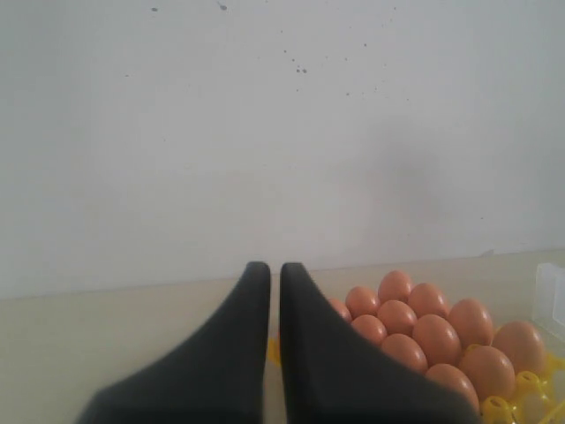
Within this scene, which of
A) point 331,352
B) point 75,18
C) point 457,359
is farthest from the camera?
point 75,18

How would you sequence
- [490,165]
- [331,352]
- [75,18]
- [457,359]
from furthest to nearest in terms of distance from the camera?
[490,165], [75,18], [457,359], [331,352]

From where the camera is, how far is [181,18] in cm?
59.7

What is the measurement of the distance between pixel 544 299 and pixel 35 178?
0.695m

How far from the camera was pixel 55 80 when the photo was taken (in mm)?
607

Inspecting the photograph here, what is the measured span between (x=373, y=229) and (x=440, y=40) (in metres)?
0.296

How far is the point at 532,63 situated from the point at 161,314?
64.0 centimetres

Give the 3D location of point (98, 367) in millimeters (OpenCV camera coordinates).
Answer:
(-208, 200, 501)

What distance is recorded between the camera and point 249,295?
9.3cm

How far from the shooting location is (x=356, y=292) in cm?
49.1

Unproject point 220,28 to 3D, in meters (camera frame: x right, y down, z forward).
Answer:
(-0.083, -0.226, 0.604)

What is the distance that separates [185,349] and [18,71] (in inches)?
25.95

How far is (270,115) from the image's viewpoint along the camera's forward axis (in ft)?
2.103

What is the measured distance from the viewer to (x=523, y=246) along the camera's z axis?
2.376 ft

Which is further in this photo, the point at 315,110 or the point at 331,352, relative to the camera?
the point at 315,110

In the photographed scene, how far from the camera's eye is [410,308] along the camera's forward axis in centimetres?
46.1

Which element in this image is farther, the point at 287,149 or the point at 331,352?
the point at 287,149

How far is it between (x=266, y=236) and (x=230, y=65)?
0.873ft

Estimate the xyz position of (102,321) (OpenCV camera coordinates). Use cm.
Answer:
(-24.4, 17.7, 60.2)

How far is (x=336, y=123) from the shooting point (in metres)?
0.649

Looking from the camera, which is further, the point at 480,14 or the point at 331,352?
the point at 480,14

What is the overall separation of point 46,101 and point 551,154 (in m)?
0.751

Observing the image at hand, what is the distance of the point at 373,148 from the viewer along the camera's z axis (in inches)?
26.11
